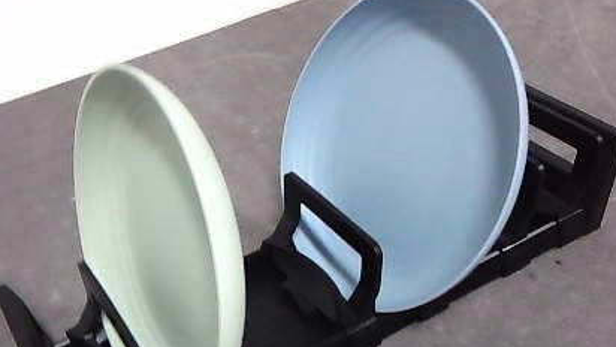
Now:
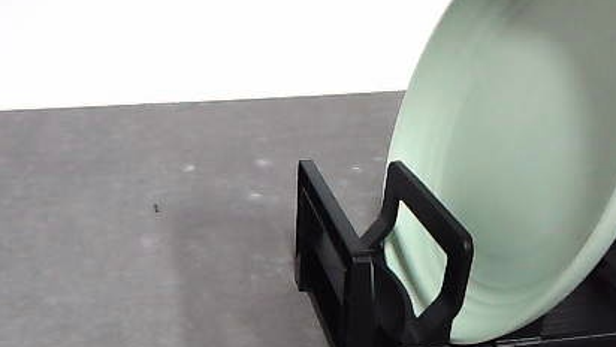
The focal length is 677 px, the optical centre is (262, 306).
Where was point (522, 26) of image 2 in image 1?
[144, 131]
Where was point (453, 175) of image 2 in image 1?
[138, 250]
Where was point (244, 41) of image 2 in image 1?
out of view
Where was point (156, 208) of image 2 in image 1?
out of view
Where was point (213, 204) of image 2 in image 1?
out of view
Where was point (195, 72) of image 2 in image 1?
out of view
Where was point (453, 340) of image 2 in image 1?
out of view
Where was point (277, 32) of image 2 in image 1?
out of view
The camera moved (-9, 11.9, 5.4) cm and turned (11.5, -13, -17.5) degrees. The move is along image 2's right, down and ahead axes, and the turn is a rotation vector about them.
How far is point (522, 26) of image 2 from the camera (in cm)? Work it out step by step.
Same point in image 1: (144, 131)
Lens distortion: small
Corrected for the turn = (144, 131) rotated by (-11.5, 13, 17.5) degrees = (334, 267)
Disparity in y = 267 - 26 = 241 px
Pixels from centre = 267 - 306 = -39 px
Depth = (focal length × move down - pixels from centre × move ahead) / disparity = (677 × 11.9 - (-39) × 5.4) / 241 = (8056.3 - (-210.6)) / 241 = 8266.9 / 241 = 34.3 cm
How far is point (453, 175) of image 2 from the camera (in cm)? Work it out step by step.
Same point in image 1: (138, 250)
Lens distortion: small
Corrected for the turn = (138, 250) rotated by (-11.5, 13, 17.5) degrees = (293, 374)
Disparity in y = 374 - 175 = 199 px
Pixels from centre = 374 - 306 = 68 px
Depth = (focal length × move down - pixels from centre × move ahead) / disparity = (677 × 11.9 - 68 × 5.4) / 199 = (8056.3 - 367.2) / 199 = 7689.1 / 199 = 38.6 cm
